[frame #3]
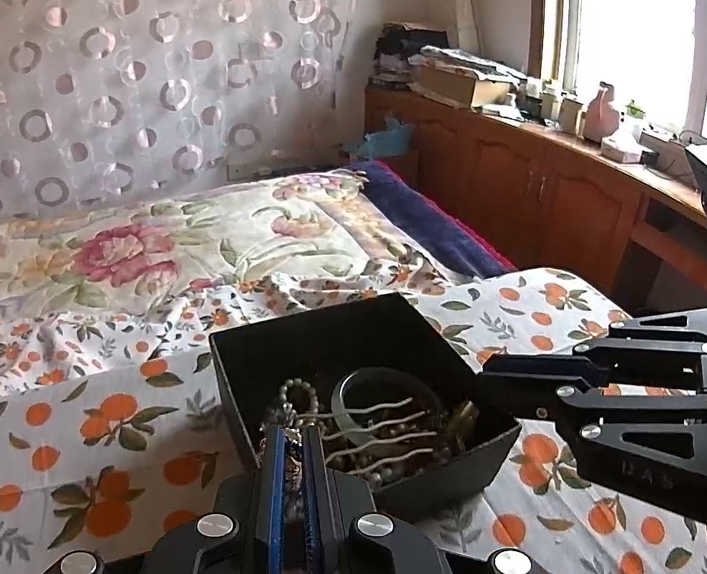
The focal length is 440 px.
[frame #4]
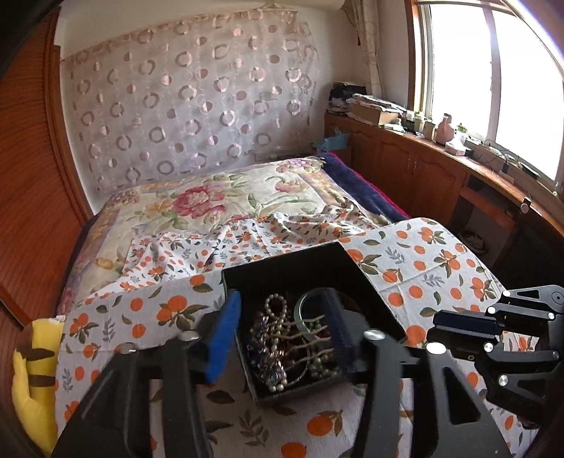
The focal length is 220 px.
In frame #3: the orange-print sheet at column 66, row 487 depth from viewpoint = 19.7 cm.
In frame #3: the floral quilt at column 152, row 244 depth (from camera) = 99.9 cm.
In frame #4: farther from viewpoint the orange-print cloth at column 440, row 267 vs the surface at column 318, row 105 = The surface at column 318, row 105.
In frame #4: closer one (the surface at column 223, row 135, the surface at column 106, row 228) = The surface at column 106, row 228.
